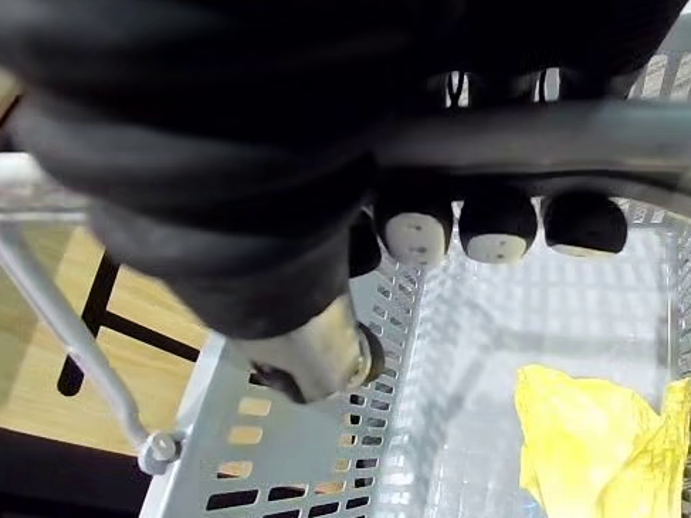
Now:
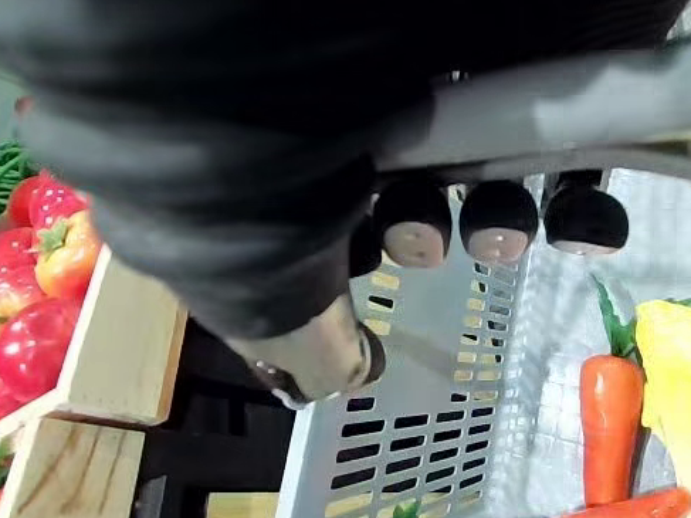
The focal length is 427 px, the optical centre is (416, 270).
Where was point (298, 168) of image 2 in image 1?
on the gripper
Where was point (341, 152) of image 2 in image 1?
on the gripper
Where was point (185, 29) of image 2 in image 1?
on the gripper
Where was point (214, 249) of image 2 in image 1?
on the gripper
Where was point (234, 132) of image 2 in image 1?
on the gripper
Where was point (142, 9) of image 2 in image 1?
on the gripper
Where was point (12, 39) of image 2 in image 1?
on the gripper
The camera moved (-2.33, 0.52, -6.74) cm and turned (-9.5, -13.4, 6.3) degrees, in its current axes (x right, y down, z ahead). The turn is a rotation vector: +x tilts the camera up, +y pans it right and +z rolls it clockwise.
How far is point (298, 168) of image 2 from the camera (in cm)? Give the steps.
In image 1: it moves with the camera, so can't triangulate
Depth by eye: about 5.6 cm
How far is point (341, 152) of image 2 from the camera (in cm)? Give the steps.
In image 1: it moves with the camera, so can't triangulate
Depth by eye: about 5.9 cm
